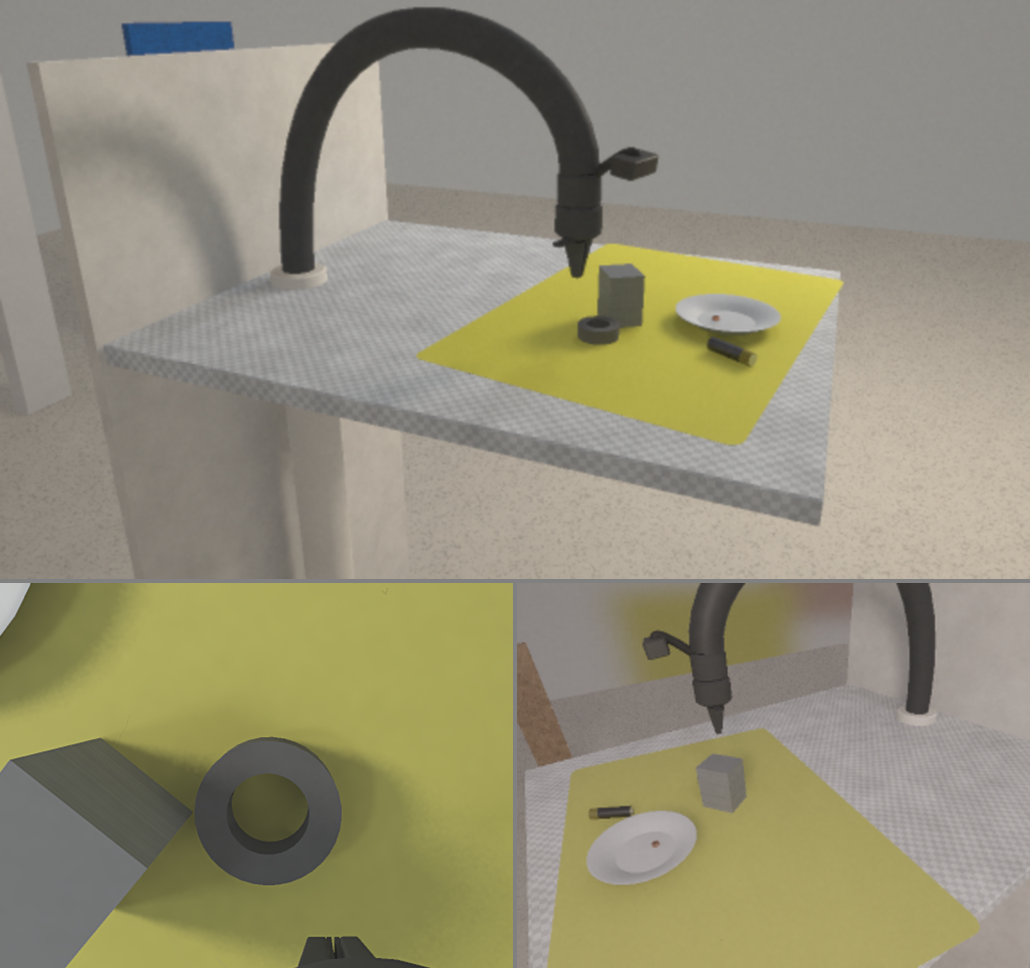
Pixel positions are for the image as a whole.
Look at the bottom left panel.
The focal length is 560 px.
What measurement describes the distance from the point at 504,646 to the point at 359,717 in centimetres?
6.4

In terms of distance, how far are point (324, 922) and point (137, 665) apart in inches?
5.27

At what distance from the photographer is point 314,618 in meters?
0.22

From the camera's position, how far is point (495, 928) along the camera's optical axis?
0.23m

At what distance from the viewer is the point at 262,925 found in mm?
241

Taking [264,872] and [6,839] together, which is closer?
[6,839]

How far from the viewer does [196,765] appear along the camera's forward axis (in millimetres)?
232

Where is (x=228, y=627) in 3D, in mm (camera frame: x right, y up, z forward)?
(-11, 59, 223)

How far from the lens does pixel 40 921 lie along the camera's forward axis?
0.17 m

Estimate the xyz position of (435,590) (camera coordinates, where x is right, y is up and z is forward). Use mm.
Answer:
(71, 73, 215)

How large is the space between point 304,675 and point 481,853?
0.344 ft

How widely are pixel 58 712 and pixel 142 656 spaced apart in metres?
0.04

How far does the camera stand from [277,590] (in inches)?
8.64

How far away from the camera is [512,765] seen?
0.734ft

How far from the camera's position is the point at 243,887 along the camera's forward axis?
0.24 m
